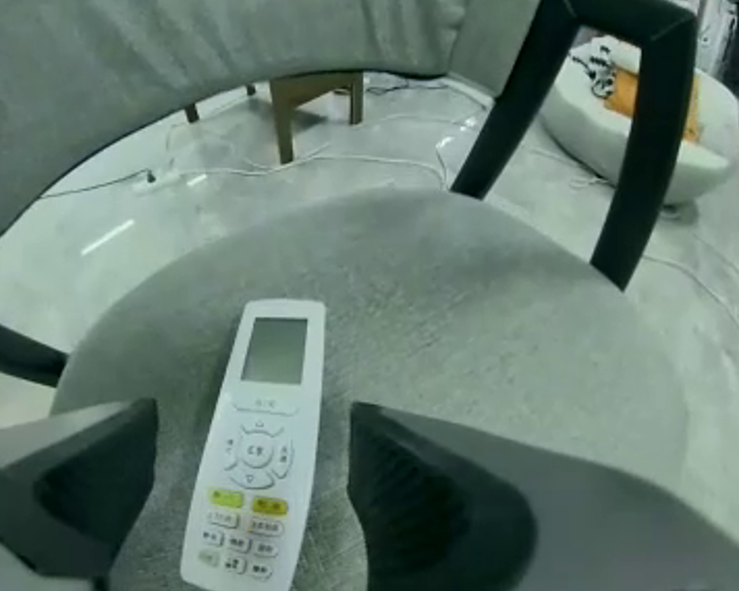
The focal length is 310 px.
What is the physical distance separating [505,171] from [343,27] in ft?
3.54

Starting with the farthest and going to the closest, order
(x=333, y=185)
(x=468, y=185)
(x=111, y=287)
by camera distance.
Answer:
(x=333, y=185)
(x=111, y=287)
(x=468, y=185)

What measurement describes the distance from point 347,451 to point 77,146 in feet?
0.95

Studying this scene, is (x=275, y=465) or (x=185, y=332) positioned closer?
(x=275, y=465)

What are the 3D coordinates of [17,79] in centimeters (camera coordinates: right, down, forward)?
(-22.6, -14.9, 9.3)

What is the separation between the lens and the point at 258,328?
0.18 metres

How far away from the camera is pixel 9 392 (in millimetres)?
456

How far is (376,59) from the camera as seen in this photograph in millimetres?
254

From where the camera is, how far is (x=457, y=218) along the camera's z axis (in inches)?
10.98

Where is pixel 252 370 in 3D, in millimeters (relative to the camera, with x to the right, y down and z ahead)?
(-61, 42, 162)

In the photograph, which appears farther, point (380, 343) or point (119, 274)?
point (119, 274)

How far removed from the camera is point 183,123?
1292 millimetres

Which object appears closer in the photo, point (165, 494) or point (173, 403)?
point (165, 494)

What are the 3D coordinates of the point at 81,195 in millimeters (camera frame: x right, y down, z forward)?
(-1197, -416, 919)

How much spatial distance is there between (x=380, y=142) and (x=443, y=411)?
1.21 metres

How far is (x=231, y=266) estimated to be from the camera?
22.9cm

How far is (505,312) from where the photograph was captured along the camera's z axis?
0.22m

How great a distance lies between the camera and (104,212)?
0.86m

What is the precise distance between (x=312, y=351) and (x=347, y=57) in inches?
10.30

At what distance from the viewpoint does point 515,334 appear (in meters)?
0.21

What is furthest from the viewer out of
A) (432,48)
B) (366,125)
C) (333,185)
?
(366,125)

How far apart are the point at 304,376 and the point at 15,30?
30.8cm

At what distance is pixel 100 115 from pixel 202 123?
4.778 feet
